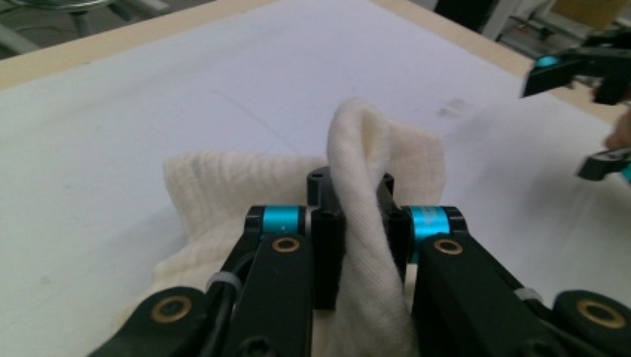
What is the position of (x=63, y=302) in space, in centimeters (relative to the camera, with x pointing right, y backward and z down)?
(-14.6, -18.5, 7.2)

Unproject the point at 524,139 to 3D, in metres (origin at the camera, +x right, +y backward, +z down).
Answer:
(0.227, -0.348, -0.043)

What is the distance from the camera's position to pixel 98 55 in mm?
331

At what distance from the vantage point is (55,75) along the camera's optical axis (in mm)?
303

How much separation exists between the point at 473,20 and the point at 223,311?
153.0cm

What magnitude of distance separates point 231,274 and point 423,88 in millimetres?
370

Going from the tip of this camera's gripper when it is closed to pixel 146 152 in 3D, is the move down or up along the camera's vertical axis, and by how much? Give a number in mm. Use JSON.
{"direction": "up", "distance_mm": 29}

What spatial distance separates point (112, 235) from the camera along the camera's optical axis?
0.703 ft

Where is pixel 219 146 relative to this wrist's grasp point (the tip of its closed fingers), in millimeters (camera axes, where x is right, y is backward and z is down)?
(-92, -163, -35)

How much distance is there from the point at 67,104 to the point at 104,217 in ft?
0.432

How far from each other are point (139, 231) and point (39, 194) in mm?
78

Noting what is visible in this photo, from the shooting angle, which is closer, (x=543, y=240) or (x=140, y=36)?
(x=543, y=240)

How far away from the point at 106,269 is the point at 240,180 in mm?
115

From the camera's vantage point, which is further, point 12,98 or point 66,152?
point 12,98

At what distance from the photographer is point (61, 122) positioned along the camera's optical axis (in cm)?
26.8

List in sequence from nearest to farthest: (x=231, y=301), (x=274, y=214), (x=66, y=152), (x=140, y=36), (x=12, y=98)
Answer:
1. (x=231, y=301)
2. (x=274, y=214)
3. (x=66, y=152)
4. (x=12, y=98)
5. (x=140, y=36)

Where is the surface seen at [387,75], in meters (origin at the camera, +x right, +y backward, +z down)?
(0.087, -0.391, -0.126)

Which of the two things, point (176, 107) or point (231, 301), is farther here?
point (176, 107)

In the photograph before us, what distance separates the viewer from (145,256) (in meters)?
0.208

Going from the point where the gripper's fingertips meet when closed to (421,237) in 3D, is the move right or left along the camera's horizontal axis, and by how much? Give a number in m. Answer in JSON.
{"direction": "right", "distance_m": 0.018}

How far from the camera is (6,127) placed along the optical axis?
0.257 m

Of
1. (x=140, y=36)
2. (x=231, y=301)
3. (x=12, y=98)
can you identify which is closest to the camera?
(x=231, y=301)

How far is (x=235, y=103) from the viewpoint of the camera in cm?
31.6

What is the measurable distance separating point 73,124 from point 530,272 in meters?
0.385

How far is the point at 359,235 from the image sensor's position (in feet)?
0.267

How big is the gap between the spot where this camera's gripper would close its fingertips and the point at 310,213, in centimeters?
2.9

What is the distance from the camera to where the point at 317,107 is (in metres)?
0.331
